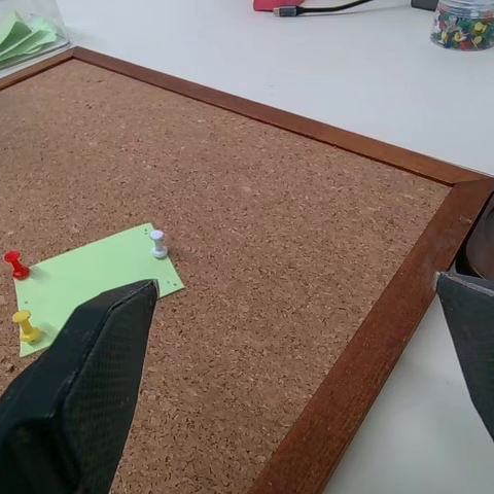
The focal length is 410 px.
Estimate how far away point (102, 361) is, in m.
0.070
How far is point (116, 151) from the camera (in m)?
0.265
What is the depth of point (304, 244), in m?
0.201
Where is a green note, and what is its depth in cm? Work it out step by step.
Position in the image: (100, 282)
Edges: (18, 311), (167, 250)
Span in pixels = √((167 - 18)² + (311 - 250)²) = 161 px
True span ≈ 7.2 cm
Depth = focal length · true span / span in pixels = 410 · 7.2 / 161 = 18.3 cm
